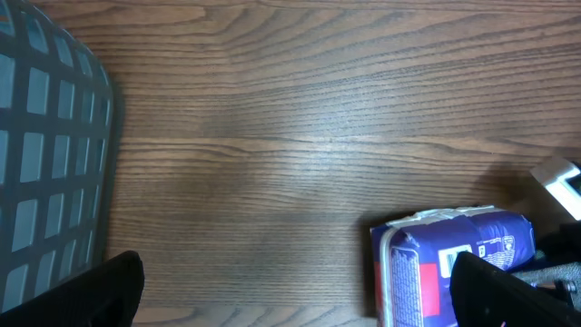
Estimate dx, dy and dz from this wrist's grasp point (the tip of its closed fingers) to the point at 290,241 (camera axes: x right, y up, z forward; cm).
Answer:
(-0.1, -4.0, 18.8)

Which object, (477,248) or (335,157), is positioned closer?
(477,248)

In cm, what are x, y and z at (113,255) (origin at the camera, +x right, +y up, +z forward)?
(-17.0, -8.7, 27.9)

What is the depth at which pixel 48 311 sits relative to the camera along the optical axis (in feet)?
0.204

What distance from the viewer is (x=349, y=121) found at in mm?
282

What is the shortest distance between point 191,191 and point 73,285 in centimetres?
21.4

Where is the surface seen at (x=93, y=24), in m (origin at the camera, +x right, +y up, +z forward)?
(-0.185, 0.131, 0.273)

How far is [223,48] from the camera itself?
27.7 centimetres

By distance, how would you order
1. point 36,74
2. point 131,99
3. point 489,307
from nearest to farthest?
point 489,307 < point 36,74 < point 131,99

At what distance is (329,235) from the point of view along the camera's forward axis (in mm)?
284

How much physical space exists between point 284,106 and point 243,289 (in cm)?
18.0

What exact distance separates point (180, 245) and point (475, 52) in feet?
1.117

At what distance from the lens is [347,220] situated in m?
0.284

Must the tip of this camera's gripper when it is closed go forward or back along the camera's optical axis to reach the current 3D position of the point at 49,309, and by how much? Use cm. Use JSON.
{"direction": "back", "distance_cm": 3.3}

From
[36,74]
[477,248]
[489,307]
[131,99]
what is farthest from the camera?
[131,99]

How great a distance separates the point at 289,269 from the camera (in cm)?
28.4

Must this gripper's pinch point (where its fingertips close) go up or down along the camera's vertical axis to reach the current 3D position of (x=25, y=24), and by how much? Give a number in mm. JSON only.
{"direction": "up", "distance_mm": 106}

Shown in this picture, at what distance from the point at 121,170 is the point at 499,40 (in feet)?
1.263

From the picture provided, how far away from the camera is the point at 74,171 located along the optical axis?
0.194m

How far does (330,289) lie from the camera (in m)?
0.286

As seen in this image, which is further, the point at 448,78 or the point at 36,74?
the point at 448,78

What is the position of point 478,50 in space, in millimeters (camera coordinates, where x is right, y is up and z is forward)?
(182, 111, 283)

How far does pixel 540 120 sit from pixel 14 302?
43.1 centimetres

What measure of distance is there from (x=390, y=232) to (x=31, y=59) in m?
0.253

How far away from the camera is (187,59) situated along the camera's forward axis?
10.88 inches

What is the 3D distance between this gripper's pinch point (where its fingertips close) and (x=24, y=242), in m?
0.157
